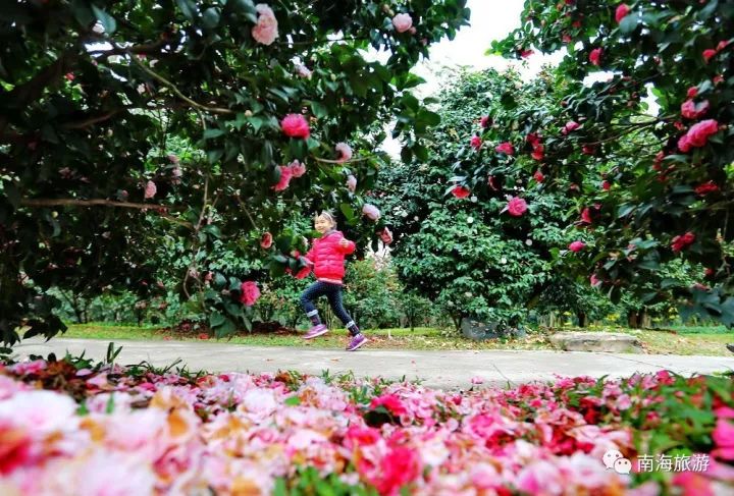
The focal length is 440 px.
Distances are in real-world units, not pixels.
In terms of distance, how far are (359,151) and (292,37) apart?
565 millimetres

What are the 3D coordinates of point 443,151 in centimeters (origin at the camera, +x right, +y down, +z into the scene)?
(106, -134, 604)

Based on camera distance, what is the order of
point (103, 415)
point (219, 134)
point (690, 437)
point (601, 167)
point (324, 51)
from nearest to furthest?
point (103, 415) → point (690, 437) → point (219, 134) → point (324, 51) → point (601, 167)

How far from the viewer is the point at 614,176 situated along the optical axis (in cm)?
241

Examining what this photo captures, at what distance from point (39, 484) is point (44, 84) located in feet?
4.62

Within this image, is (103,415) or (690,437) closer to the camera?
(103,415)

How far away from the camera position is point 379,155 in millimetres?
1799

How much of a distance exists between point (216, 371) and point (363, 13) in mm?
2264

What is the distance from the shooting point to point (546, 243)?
5879 mm

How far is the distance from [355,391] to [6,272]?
147 centimetres

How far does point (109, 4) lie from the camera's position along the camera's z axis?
1290mm

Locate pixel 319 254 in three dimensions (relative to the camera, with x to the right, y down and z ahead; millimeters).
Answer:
(-458, 59, 4227)

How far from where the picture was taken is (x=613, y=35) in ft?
6.00

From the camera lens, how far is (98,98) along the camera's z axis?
169 cm

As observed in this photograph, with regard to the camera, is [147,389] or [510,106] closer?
[147,389]

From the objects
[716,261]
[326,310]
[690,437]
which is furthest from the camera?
[326,310]

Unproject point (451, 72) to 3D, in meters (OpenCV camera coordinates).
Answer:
(1.27, -2.66, 6.63)

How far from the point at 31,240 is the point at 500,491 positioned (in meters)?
1.81

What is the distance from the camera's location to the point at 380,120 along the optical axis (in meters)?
1.82

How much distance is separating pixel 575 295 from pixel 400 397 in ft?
19.8

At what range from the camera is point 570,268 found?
84.4 inches

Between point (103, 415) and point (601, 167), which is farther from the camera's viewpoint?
point (601, 167)

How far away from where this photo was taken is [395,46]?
184 centimetres
